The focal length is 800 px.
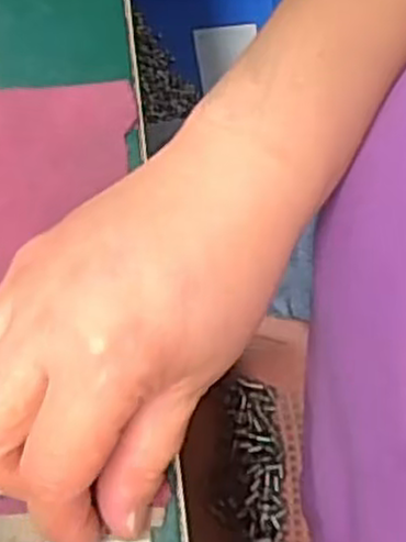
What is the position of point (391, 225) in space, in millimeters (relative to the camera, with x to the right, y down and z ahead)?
(56, -14, 248)

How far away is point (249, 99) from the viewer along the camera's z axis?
0.847 feet

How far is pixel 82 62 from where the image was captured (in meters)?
0.303

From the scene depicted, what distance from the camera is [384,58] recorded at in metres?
0.267

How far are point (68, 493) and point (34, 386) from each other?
1.20 inches

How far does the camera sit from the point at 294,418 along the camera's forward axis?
0.508 m

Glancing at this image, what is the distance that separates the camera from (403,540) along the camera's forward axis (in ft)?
0.785

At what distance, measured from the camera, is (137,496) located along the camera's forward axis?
248 millimetres

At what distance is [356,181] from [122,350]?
99 millimetres

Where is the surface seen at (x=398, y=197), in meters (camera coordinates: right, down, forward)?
(0.057, -0.022, 0.246)

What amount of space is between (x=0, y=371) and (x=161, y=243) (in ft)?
0.187

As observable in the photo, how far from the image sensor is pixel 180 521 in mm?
268

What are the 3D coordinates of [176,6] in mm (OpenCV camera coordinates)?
(-39, -388, 1152)

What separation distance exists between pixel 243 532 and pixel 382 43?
0.327 m

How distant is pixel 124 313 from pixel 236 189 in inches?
2.16

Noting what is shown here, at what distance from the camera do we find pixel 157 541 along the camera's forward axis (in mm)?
264

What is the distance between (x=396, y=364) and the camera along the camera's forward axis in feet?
0.809
